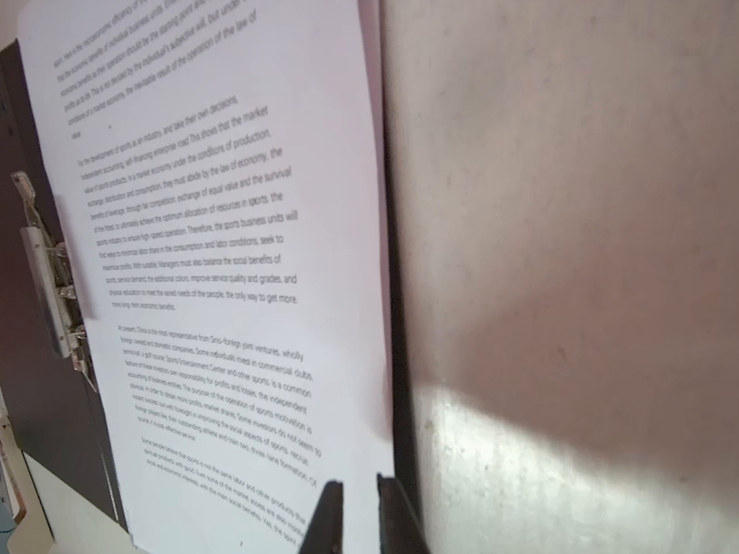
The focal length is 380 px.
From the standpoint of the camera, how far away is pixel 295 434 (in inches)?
5.76

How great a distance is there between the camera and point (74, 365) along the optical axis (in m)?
0.24

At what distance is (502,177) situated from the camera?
9.2 cm

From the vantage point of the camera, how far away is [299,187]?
0.12 meters

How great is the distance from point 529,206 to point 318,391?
90 millimetres

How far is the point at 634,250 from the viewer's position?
82 millimetres

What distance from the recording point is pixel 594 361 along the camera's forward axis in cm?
9.0

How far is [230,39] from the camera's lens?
0.13m

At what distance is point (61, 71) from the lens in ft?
0.62

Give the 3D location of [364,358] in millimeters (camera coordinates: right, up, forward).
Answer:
(-2, -25, 122)

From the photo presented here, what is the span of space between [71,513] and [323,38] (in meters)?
0.45

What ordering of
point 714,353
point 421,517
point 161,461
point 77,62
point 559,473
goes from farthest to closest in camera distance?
1. point 161,461
2. point 77,62
3. point 421,517
4. point 559,473
5. point 714,353

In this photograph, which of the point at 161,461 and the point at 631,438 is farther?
the point at 161,461

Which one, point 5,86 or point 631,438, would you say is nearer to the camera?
point 631,438

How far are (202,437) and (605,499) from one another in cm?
17.1

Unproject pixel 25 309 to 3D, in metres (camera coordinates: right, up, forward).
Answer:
(-0.278, -0.025, 0.295)

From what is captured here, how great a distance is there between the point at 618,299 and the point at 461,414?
50mm

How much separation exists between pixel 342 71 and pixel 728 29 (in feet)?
0.27

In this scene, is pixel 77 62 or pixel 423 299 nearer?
pixel 423 299

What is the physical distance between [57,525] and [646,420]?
54.0 centimetres

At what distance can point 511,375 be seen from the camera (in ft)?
0.33

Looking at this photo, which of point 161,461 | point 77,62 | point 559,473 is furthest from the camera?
point 161,461

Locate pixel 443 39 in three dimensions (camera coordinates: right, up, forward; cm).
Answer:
(1.8, 5.4, 9.3)
